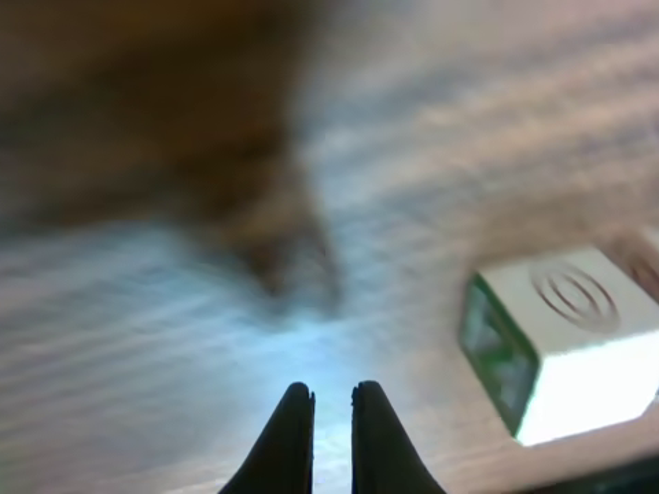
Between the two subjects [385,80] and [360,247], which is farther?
[360,247]

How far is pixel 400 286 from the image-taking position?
4.12 inches

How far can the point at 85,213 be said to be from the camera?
0.078 metres

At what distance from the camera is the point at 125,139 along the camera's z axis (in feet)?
0.235

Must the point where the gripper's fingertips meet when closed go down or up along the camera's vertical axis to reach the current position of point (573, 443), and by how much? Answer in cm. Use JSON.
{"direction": "down", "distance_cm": 4.6}

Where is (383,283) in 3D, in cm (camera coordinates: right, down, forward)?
(1.2, 0.8, 10.3)

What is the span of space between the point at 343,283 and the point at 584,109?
60mm

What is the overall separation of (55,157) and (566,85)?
9.0 centimetres

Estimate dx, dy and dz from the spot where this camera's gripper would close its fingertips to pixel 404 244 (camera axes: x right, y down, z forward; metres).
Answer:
(0.018, -0.034, 0.002)

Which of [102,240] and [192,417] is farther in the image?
[192,417]

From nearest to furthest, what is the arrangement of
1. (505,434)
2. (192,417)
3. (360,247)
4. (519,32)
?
1. (519,32)
2. (360,247)
3. (192,417)
4. (505,434)

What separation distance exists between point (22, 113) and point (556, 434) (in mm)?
119

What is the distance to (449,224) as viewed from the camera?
0.097 m

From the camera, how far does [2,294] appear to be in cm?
8.4

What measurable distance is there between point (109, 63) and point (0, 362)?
0.231 feet

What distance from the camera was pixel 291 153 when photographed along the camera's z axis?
7.9 centimetres

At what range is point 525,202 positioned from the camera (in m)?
0.097

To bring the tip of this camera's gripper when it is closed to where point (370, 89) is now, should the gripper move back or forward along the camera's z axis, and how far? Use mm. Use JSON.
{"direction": "back", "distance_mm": 20}

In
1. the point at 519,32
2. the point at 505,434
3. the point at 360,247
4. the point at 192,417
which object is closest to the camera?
the point at 519,32

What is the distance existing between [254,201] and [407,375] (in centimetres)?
7.3

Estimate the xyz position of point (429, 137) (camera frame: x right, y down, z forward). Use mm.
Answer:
(18, -20, 83)

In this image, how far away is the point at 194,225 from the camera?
0.084m

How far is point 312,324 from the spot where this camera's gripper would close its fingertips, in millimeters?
19

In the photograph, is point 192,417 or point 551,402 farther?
point 192,417

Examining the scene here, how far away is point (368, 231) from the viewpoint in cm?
9.3

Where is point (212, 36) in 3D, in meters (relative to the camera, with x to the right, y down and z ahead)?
(-0.017, -0.031, 0.065)

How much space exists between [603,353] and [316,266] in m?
0.059
